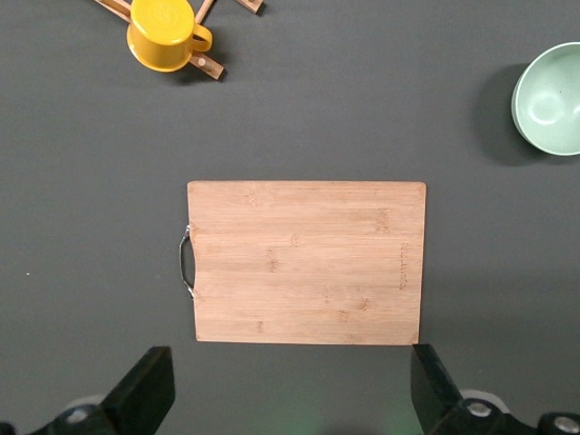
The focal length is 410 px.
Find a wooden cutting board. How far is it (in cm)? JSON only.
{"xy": [305, 260], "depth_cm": 58.3}
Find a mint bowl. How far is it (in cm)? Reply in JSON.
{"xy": [570, 96], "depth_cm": 53.6}
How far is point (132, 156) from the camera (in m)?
0.57
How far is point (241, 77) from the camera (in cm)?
55.4
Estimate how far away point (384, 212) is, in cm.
56.6
